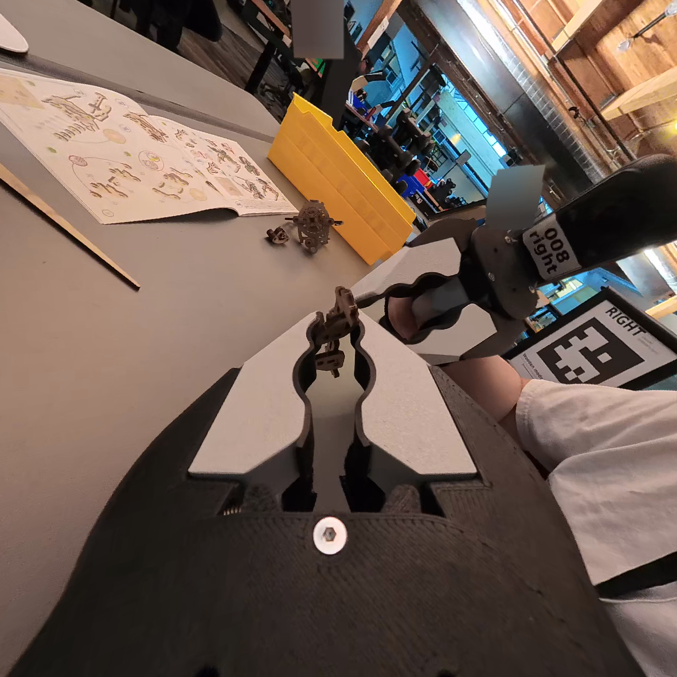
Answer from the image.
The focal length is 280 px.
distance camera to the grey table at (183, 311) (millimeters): 197
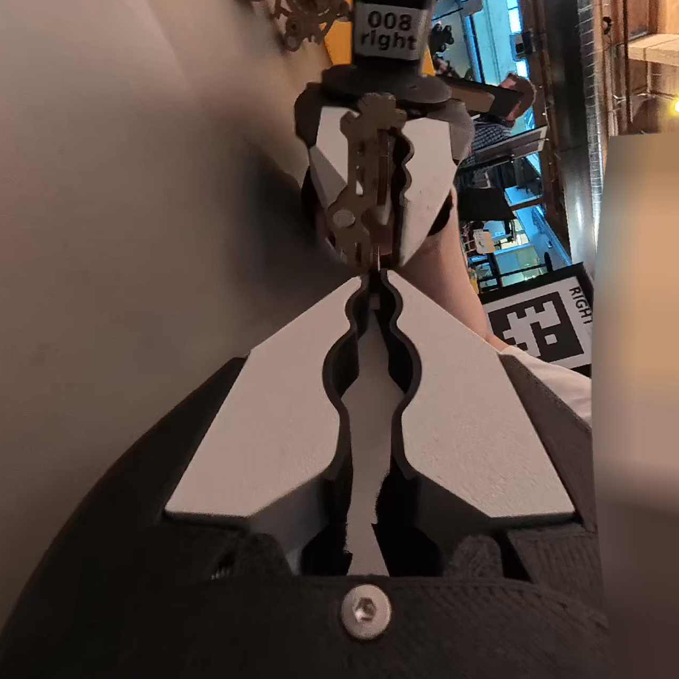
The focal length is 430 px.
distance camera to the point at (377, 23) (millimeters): 225
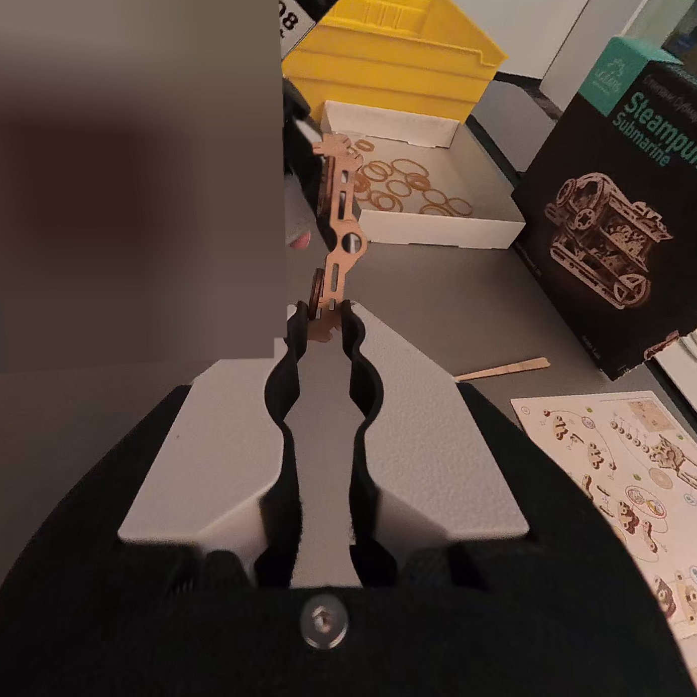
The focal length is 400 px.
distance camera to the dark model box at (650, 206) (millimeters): 294
